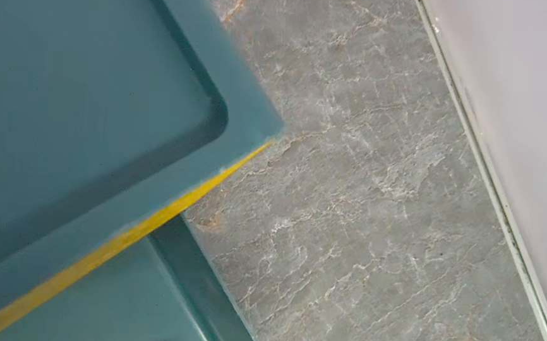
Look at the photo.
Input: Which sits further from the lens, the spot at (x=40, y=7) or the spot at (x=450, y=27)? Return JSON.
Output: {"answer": "spot at (x=450, y=27)"}
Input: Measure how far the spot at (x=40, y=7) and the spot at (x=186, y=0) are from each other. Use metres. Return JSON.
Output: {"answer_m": 0.030}
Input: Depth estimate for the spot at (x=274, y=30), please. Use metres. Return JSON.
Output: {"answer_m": 0.397}
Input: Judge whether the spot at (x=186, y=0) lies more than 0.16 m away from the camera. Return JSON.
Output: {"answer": false}
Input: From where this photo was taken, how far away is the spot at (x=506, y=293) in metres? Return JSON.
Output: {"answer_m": 0.442}
